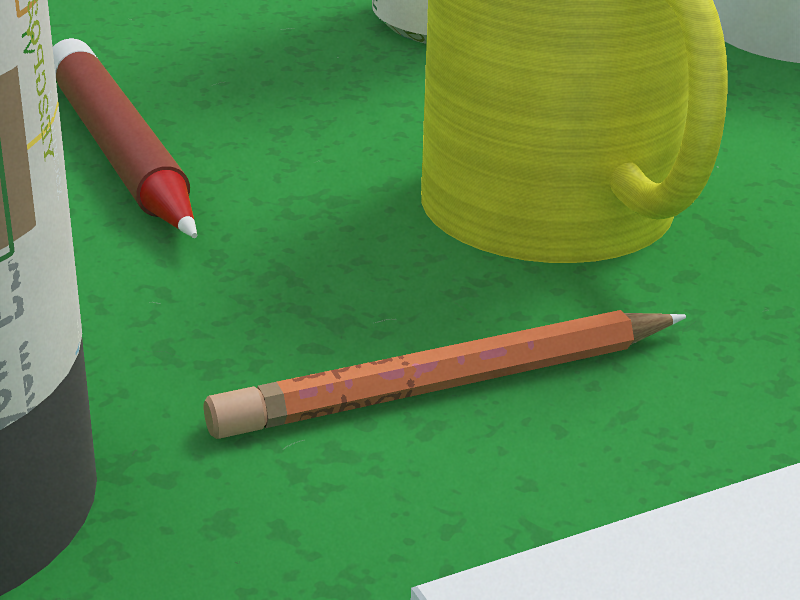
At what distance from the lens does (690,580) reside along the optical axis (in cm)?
27.3

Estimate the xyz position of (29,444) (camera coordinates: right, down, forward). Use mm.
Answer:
(-75, 29, 297)

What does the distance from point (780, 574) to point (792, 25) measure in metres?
0.338

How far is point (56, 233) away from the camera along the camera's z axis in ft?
0.955

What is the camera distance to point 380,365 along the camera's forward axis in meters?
0.365

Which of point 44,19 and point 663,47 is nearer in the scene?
point 44,19

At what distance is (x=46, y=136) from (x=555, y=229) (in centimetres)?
18.4

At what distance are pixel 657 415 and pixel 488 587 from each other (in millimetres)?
111

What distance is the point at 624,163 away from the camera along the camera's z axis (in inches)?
16.48

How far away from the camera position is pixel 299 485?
34.0 centimetres

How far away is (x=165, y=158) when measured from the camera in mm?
447

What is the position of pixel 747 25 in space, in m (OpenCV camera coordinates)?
(0.136, -0.107, 0.575)

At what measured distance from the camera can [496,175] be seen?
1.385 feet

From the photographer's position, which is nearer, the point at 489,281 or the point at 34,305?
the point at 34,305

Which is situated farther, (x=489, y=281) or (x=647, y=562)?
(x=489, y=281)

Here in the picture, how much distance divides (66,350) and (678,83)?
0.660 feet

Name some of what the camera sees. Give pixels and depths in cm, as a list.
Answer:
- mug (569, 122): 40.8 cm
- pencil (426, 371): 36.7 cm

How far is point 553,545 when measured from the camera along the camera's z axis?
28.0 cm
